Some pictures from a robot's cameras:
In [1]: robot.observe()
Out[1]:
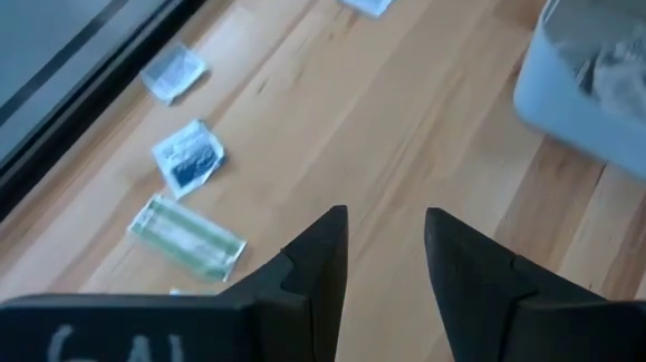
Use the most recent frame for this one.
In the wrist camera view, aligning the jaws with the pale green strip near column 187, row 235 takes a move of 0.136 m to the left and 0.082 m down.
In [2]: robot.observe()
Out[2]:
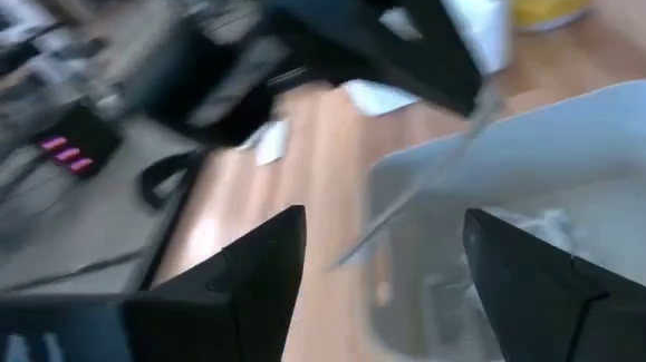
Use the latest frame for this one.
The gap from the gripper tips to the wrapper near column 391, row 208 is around 0.158 m.
